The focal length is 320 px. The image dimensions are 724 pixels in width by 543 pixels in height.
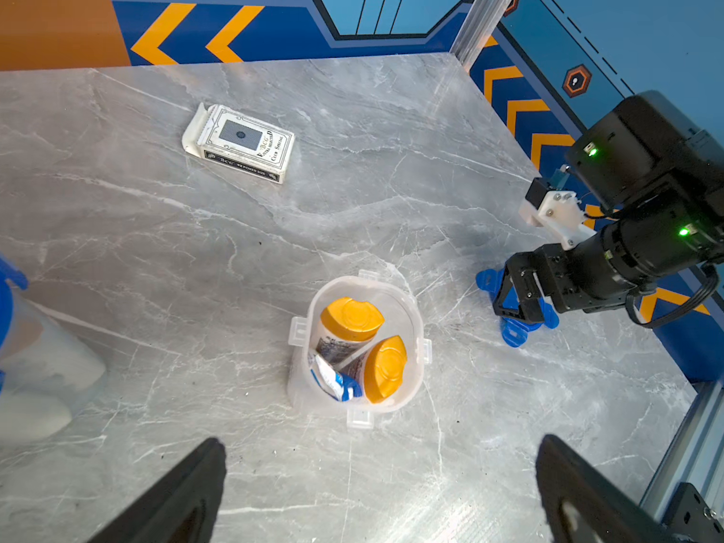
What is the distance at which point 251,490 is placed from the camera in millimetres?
261

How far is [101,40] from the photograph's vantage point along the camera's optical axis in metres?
0.376

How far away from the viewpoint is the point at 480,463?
12.61 inches

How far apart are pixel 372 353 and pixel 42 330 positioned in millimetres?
180

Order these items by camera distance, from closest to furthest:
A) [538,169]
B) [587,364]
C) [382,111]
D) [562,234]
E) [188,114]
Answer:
[562,234]
[188,114]
[587,364]
[382,111]
[538,169]

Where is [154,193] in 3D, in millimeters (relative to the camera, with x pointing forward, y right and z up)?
(337, -207, 73)

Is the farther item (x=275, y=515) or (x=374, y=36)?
(x=374, y=36)

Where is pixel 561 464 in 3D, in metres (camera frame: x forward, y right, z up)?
(0.083, 0.054, -0.049)

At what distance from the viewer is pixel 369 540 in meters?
0.269

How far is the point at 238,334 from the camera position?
1.004 feet

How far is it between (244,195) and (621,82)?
577 mm

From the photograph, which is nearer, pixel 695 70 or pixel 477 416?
pixel 477 416

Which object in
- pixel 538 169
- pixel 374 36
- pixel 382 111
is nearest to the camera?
pixel 382 111

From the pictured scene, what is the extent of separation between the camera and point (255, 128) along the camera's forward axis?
0.385m

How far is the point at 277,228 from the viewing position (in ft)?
1.187

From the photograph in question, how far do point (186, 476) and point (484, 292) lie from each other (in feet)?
1.278

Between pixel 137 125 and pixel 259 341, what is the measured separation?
26.0cm

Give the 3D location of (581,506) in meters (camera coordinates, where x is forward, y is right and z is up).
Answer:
(0.074, 0.054, -0.054)

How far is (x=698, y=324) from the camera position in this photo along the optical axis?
482 mm

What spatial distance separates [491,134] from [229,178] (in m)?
0.446

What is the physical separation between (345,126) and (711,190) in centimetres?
39.3

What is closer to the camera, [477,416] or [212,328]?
[212,328]

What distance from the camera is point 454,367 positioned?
0.355 meters
